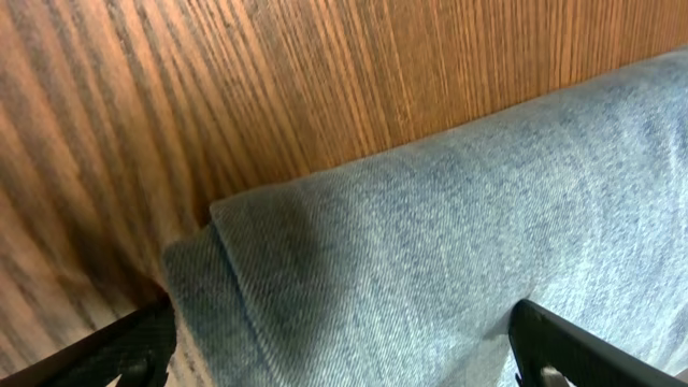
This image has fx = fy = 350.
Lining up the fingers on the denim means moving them 0.3cm right and 2.6cm up.
